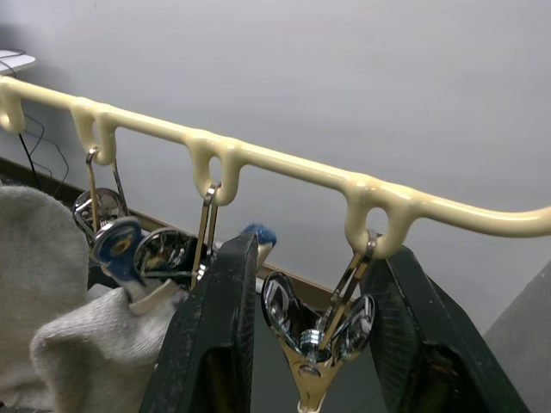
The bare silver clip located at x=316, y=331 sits 0.09 meters from the camera.
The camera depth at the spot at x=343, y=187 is 0.08 meters.
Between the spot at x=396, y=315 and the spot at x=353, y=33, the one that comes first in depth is the spot at x=396, y=315.
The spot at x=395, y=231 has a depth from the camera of 0.08 meters.
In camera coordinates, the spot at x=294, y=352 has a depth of 0.09 meters.
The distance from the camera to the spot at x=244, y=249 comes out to 0.08 meters.
